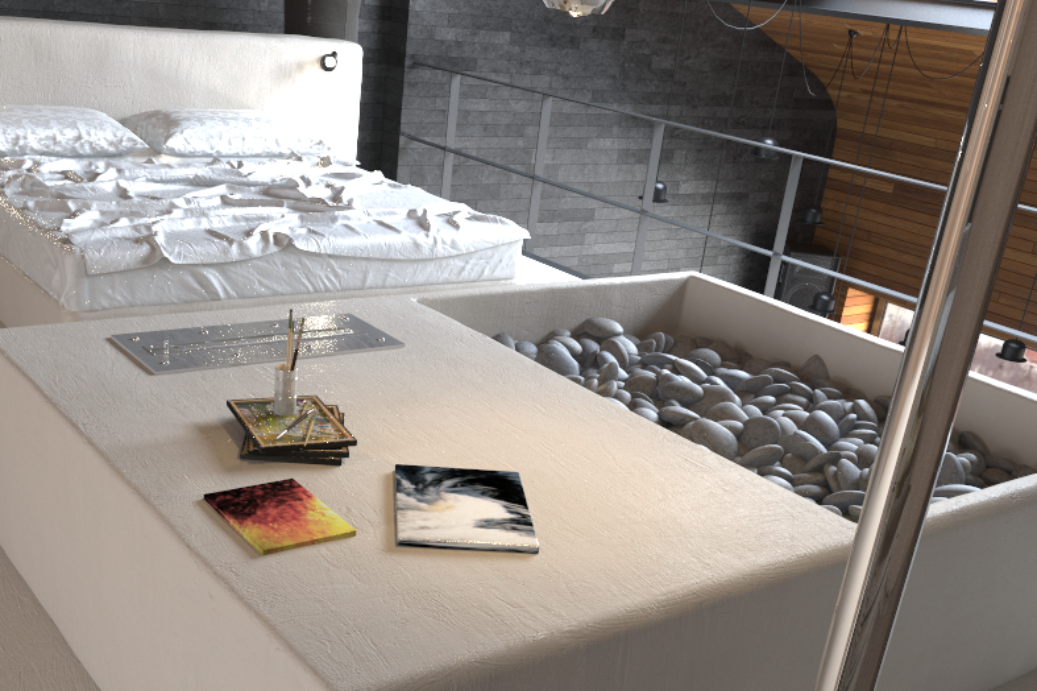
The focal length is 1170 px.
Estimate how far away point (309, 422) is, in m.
2.513
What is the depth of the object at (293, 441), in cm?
252.3
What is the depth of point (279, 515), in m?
2.166
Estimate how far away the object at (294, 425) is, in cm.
250.1
